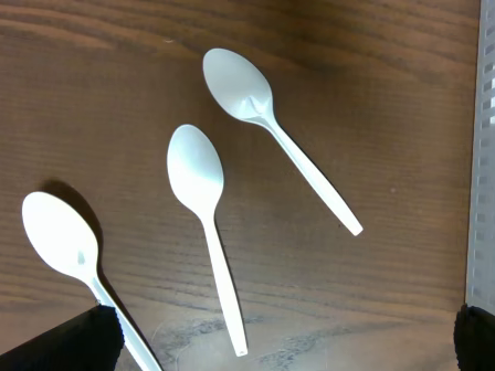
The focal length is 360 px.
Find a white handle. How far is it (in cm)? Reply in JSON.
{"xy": [220, 269], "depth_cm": 25.6}
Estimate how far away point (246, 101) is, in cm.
25.3
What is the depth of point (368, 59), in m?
0.263
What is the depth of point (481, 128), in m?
0.267
